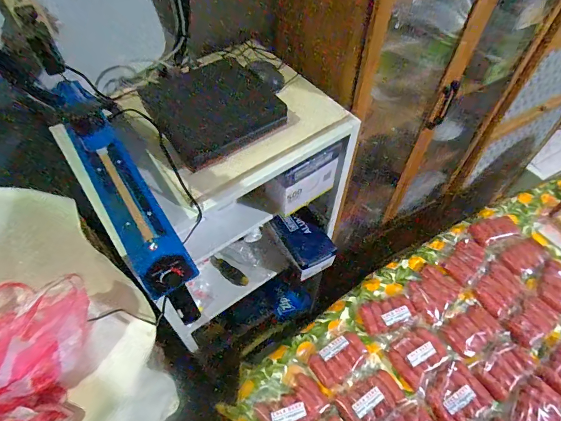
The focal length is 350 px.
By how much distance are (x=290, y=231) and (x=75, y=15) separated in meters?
0.68

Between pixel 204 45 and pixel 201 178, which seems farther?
pixel 204 45

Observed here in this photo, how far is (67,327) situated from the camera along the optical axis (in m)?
0.66

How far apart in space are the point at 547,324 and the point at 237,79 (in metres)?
0.90

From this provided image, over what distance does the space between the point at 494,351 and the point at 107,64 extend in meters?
1.04

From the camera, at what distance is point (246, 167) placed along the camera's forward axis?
60.2 cm

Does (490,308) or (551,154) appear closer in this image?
(490,308)

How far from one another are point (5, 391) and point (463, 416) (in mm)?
870

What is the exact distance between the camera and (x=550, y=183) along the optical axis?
3.606ft

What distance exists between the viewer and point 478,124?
3.478 ft

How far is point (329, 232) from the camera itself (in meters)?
0.98

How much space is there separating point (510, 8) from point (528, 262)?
614mm

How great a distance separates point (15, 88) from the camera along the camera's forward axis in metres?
0.63

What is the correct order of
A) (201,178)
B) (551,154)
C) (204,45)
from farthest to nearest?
(551,154)
(204,45)
(201,178)

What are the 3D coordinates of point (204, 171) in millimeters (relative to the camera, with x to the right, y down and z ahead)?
(-125, -65, 580)

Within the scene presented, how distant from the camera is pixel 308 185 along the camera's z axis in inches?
28.70

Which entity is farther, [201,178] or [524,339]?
[524,339]

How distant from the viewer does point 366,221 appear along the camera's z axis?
1.20 m

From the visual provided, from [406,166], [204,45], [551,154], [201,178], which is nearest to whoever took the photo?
[201,178]

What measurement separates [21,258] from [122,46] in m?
0.48

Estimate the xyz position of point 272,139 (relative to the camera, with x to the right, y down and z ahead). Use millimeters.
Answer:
(-14, -129, 631)

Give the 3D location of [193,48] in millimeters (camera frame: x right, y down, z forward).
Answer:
(-184, -340, 737)

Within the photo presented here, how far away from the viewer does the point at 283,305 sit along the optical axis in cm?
122.0
